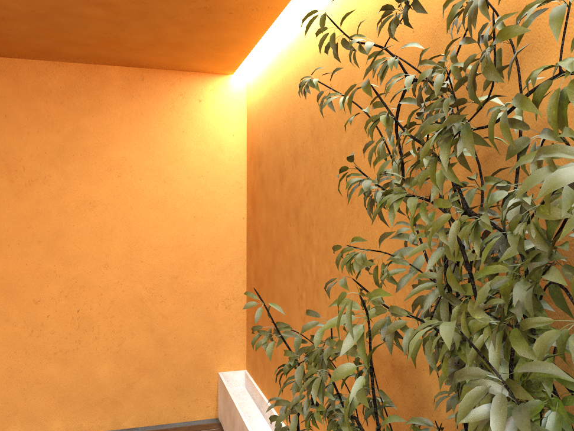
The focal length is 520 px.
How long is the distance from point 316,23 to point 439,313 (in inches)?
81.5

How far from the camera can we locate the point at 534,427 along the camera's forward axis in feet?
2.85

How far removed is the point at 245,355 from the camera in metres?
4.66

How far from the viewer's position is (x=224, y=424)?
429 centimetres

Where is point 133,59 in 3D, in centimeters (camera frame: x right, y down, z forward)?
(-120, -122, 411)

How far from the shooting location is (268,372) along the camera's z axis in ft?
12.8

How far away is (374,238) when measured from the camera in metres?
2.20

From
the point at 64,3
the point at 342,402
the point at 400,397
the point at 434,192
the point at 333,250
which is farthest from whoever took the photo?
the point at 64,3

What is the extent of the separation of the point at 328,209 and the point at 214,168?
2051 mm

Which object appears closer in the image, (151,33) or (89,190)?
(151,33)

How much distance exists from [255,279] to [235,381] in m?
1.00

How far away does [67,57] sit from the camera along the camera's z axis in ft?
13.3

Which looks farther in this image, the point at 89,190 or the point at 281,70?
the point at 89,190

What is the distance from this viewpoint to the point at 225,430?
4.23 metres

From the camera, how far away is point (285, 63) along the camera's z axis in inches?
136

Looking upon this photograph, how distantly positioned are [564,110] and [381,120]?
46 centimetres

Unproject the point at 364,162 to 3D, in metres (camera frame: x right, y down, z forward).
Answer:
(0.34, -0.23, 2.29)

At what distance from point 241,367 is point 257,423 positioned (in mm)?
826

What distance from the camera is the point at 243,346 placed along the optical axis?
15.3 ft

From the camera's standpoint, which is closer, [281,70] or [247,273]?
[281,70]

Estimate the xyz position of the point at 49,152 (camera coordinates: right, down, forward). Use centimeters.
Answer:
(-188, -50, 417)

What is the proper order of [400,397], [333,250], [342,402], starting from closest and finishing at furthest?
[342,402], [333,250], [400,397]

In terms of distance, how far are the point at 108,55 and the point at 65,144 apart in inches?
31.3
